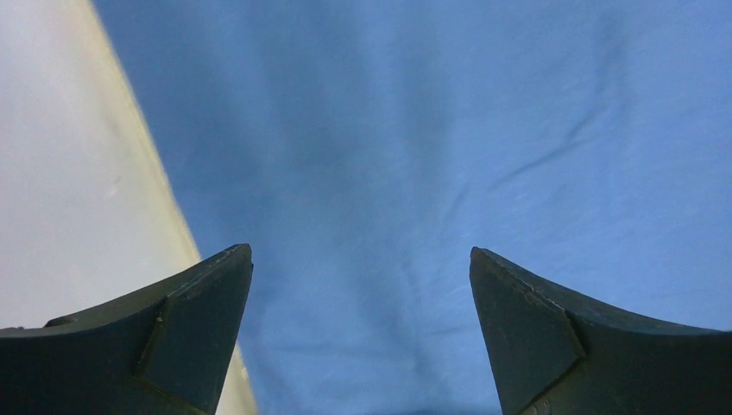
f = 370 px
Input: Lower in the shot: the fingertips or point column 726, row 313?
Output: point column 726, row 313
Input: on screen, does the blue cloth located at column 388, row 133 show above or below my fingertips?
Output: above
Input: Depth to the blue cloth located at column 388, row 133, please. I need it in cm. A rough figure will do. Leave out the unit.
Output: 22
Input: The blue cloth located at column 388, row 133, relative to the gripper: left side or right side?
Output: right
